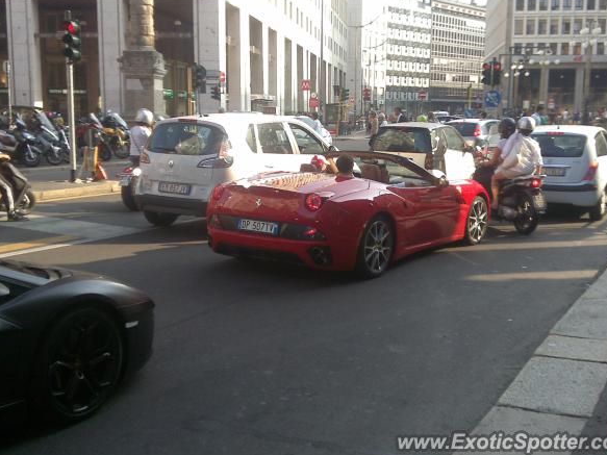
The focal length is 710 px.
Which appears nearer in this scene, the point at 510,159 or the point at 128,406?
the point at 128,406

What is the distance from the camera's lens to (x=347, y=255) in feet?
23.1

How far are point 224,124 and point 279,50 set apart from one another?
49.1 meters

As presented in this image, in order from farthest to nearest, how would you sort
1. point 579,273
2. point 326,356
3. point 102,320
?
point 579,273 > point 326,356 > point 102,320

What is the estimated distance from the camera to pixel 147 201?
397 inches

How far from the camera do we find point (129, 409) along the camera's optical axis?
410 cm

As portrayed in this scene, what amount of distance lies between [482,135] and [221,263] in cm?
1487

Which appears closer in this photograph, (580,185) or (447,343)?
(447,343)

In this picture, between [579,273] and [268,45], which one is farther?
[268,45]

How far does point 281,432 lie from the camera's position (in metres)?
3.79

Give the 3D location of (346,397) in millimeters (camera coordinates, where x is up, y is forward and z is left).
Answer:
(-1025, 4280, -258)

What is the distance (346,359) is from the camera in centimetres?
494

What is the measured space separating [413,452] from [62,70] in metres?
49.9

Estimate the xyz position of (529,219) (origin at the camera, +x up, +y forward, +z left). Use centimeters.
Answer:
(12, 1041, -334)

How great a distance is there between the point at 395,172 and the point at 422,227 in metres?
1.03

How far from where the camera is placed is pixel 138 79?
25.7 metres

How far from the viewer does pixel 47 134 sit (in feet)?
69.1

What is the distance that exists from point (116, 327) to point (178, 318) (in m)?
1.80

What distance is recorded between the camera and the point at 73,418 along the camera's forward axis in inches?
151

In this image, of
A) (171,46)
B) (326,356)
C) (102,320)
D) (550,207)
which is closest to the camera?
(102,320)

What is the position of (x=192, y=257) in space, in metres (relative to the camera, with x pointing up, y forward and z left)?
(-0.36, 8.46, 1.33)

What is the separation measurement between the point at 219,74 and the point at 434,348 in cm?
3737

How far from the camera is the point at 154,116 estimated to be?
82.1ft
